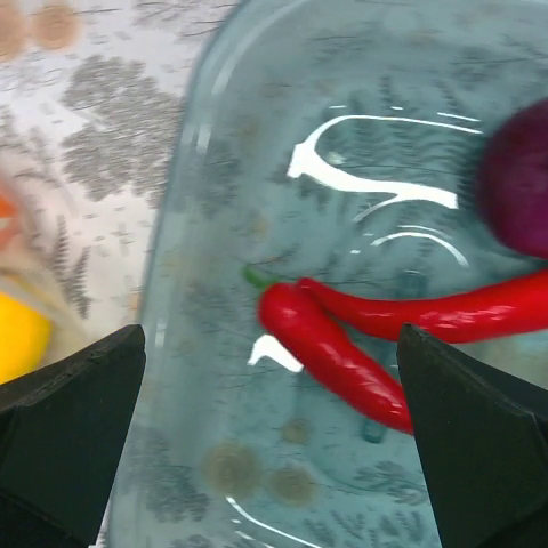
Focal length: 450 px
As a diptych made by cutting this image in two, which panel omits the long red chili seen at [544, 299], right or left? left
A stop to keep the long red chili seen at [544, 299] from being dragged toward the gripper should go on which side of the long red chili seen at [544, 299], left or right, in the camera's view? left
